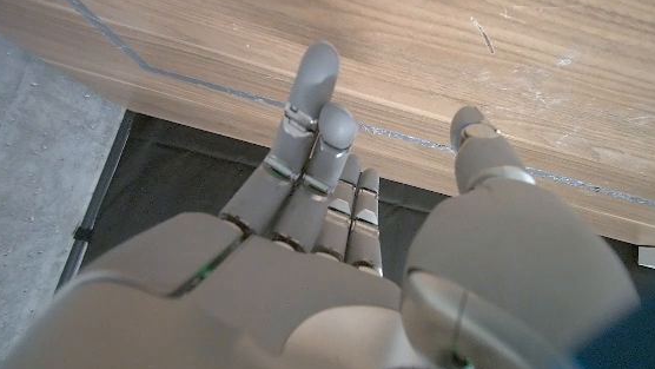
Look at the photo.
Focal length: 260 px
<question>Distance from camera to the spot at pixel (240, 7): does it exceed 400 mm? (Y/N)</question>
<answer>N</answer>
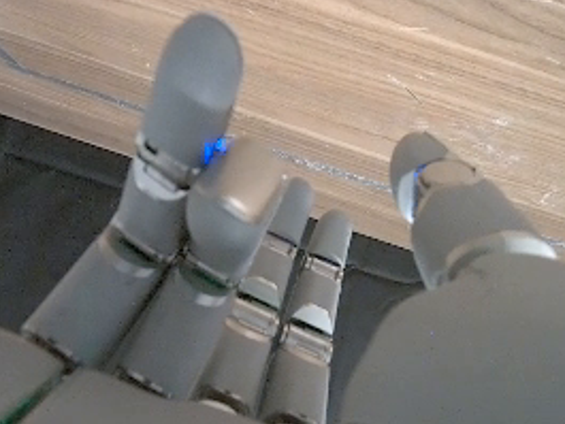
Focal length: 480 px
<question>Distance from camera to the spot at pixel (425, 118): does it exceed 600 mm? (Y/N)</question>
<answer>N</answer>
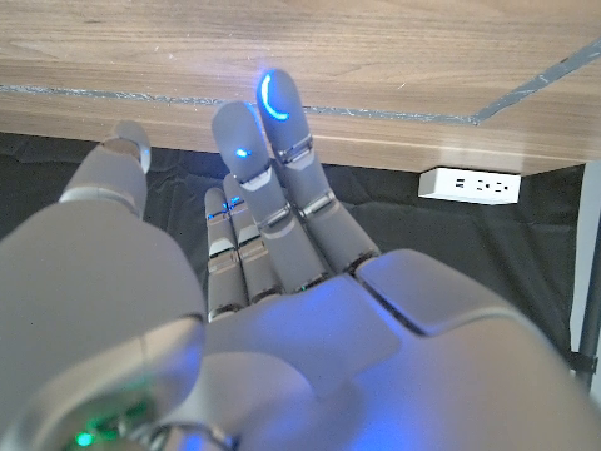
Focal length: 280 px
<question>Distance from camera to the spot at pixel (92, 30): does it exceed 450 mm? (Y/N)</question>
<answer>N</answer>
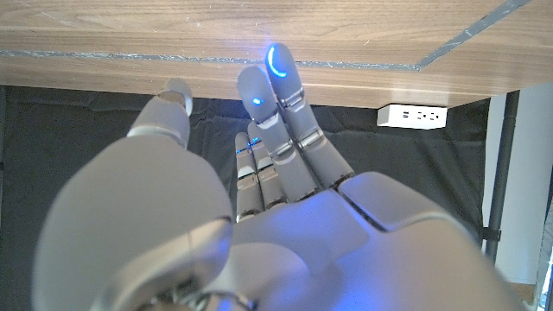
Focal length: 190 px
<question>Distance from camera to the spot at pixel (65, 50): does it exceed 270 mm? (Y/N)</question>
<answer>Y</answer>
